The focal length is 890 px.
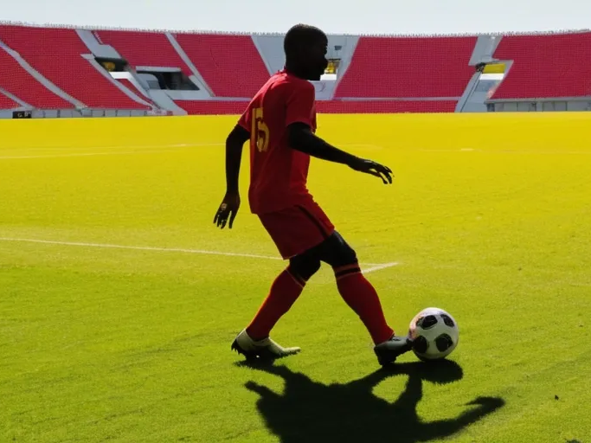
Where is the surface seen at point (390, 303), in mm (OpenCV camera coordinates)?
(767, 659, 7126)

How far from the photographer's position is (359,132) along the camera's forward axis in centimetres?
3016

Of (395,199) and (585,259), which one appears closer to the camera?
(585,259)

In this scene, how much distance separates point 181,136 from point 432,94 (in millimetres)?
51574

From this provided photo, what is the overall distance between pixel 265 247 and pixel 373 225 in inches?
83.0

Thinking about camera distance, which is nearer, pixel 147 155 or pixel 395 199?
pixel 395 199

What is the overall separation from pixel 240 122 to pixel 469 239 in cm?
564

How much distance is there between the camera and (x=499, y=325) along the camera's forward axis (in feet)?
20.3

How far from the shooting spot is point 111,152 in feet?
78.3

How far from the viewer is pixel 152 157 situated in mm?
22089

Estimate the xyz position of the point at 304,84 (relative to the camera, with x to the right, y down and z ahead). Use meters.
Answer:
(0.05, -0.77, 4.95)

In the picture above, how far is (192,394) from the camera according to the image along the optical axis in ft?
15.4

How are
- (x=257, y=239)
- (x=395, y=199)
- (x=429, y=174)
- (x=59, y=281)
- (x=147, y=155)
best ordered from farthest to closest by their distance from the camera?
(x=147, y=155) > (x=429, y=174) > (x=395, y=199) > (x=257, y=239) > (x=59, y=281)

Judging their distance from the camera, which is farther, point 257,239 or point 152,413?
point 257,239

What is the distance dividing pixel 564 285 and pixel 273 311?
3.28 meters

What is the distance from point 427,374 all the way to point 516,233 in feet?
19.7

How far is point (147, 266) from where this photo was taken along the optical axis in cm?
903

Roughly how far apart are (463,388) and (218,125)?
3020cm

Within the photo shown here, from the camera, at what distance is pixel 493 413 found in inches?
169

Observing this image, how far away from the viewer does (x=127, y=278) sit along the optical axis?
27.3 ft

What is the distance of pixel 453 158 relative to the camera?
20354mm

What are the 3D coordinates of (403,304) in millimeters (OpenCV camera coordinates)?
(864, 667, 7064)

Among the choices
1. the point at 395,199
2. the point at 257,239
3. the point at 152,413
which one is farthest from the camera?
the point at 395,199
